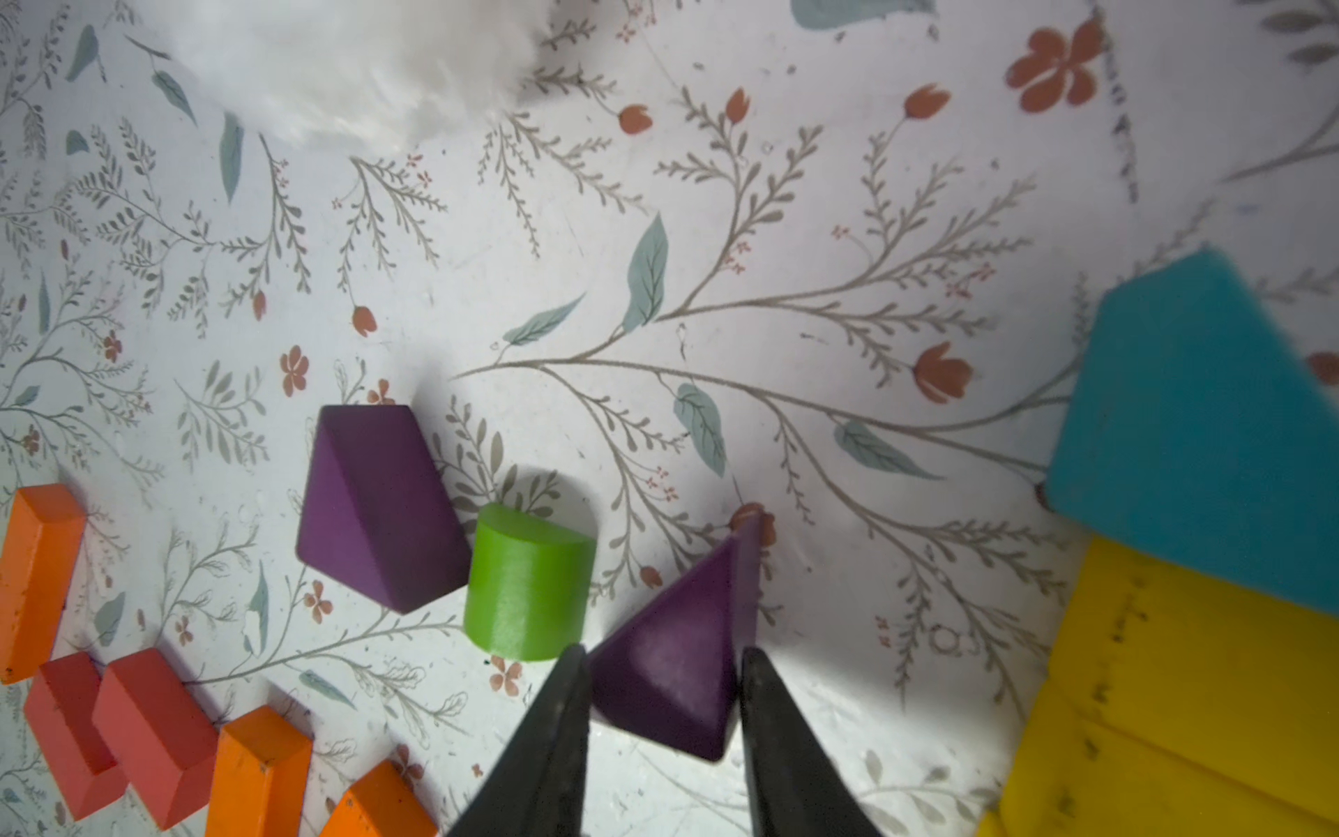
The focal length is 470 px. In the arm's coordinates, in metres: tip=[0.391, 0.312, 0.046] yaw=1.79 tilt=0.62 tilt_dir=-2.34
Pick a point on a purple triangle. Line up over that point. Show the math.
Purple triangle: at (673, 637)
Where the gripper would land: (667, 677)
Error right in the picture ≈ 0.001 m
Error up in the picture ≈ 0.007 m
Picture right, in the arm's axes = (cos(yaw), sin(yaw)) = (cos(1.79), sin(1.79)) = (-0.217, 0.976)
Picture up, in the arm's axes = (-sin(yaw), cos(yaw)) = (-0.976, -0.217)
Move = error right × picture right + error up × picture up = 0.001 × (-0.217, 0.976) + 0.007 × (-0.976, -0.217) = (-0.007, -0.001) m
Target = tip + move = (0.391, 0.312) + (-0.007, -0.001) = (0.384, 0.311) m
Length of the move = √((-0.007)² + (-0.001)²) = 0.007 m
Already lined up (within 0.02 m)? 0.007 < 0.02, so yes
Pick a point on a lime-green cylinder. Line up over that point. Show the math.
Lime-green cylinder: at (528, 579)
Where the gripper would land: (667, 677)
Error right in the picture ≈ -0.043 m
Error up in the picture ≈ 0.012 m
Picture right, in the arm's axes = (cos(yaw), sin(yaw)) = (cos(1.79), sin(1.79)) = (-0.217, 0.976)
Picture up, in the arm's axes = (-sin(yaw), cos(yaw)) = (-0.976, -0.217)
Move = error right × picture right + error up × picture up = -0.043 × (-0.217, 0.976) + 0.012 × (-0.976, -0.217) = (-0.002, -0.045) m
Target = tip + move = (0.391, 0.312) + (-0.002, -0.045) = (0.389, 0.267) m
Length of the move = √((-0.002)² + (-0.045)²) = 0.045 m
Already lined up (within 0.02 m)? 0.045 ≥ 0.02, so no
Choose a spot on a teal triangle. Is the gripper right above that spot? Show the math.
Teal triangle: at (1197, 428)
Where the gripper would land: (667, 677)
Error right in the picture ≈ 0.080 m
Error up in the picture ≈ 0.048 m
Picture right, in the arm's axes = (cos(yaw), sin(yaw)) = (cos(1.79), sin(1.79)) = (-0.217, 0.976)
Picture up, in the arm's axes = (-sin(yaw), cos(yaw)) = (-0.976, -0.217)
Move = error right × picture right + error up × picture up = 0.080 × (-0.217, 0.976) + 0.048 × (-0.976, -0.217) = (-0.064, 0.068) m
Target = tip + move = (0.391, 0.312) + (-0.064, 0.068) = (0.327, 0.380) m
Length of the move = √((-0.064)² + 0.068²) = 0.093 m
Lined up (within 0.02 m)? 0.093 ≥ 0.02, so no
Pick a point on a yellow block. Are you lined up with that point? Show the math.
Yellow block: at (1173, 688)
Where the gripper would land: (667, 677)
Error right in the picture ≈ 0.084 m
Error up in the picture ≈ 0.008 m, after correcting for the viewing angle (in raw pixels, the point is below the landing spot)
Picture right, in the arm's axes = (cos(yaw), sin(yaw)) = (cos(1.79), sin(1.79)) = (-0.217, 0.976)
Picture up, in the arm's axes = (-sin(yaw), cos(yaw)) = (-0.976, -0.217)
Move = error right × picture right + error up × picture up = 0.084 × (-0.217, 0.976) + 0.008 × (-0.976, -0.217) = (-0.026, 0.080) m
Target = tip + move = (0.391, 0.312) + (-0.026, 0.080) = (0.365, 0.392) m
Length of the move = √((-0.026)² + 0.080²) = 0.084 m
Lined up (within 0.02 m)? 0.084 ≥ 0.02, so no
